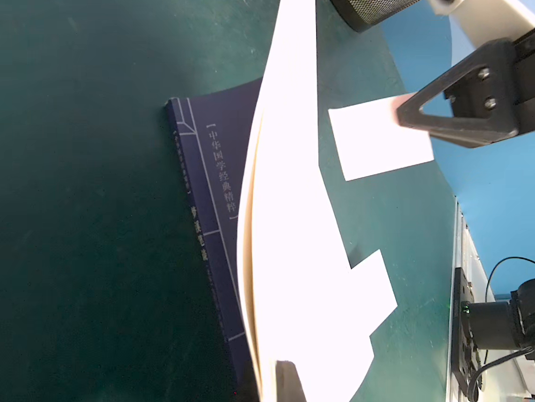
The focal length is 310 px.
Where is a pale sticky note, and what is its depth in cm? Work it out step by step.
Location: (376, 146)
Edge pixels: (373, 100), (389, 170)
Size in pixels = sqrt((389 - 373)^2 + (170 - 100)^2) = 72 px
Physical size: about 5.4 cm
Distance = focal length * physical size / size in pixels = 310 * 5.4 / 72 = 23.2 cm
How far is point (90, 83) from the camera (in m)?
0.131
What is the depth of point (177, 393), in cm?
12.9
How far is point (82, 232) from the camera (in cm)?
11.6
